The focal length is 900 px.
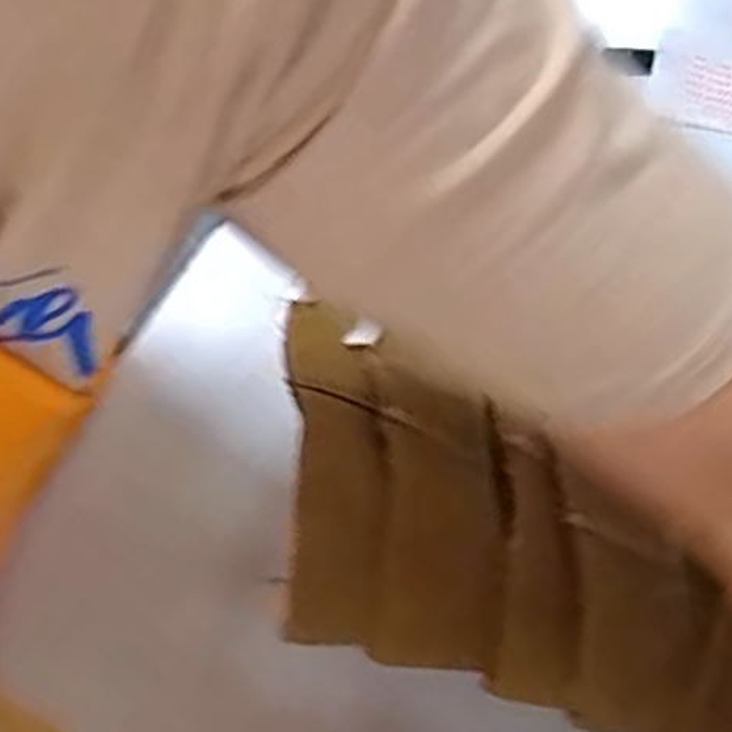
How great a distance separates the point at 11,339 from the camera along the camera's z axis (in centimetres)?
20.4

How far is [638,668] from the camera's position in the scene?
387mm

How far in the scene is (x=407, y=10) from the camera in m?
0.156

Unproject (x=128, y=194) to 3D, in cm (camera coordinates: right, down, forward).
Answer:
(-4.4, -3.3, 17.6)

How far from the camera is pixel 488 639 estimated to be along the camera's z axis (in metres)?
0.402

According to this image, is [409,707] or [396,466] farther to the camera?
[409,707]

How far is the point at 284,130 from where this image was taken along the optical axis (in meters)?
0.165

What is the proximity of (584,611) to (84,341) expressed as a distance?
0.253m

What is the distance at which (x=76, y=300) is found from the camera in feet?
0.661

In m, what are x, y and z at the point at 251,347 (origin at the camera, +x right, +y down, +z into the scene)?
(-0.073, -0.014, 0.613)

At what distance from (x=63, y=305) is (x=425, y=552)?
23.2 cm

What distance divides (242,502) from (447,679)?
6.28 inches

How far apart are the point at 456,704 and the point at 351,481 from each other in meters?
0.156

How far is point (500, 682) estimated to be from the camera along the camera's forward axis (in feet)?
1.367

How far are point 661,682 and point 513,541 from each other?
0.277 ft

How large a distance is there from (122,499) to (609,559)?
0.329 metres

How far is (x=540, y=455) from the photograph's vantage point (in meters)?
0.403

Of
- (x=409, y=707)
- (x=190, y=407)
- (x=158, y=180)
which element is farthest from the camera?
(x=190, y=407)

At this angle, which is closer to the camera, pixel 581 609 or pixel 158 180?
pixel 158 180

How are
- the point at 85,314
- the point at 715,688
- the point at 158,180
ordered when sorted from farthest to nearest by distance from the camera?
the point at 715,688, the point at 85,314, the point at 158,180

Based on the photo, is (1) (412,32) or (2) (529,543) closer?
(1) (412,32)

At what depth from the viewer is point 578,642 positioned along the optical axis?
1.286 ft

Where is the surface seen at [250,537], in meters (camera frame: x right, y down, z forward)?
(-0.064, 0.096, 0.557)
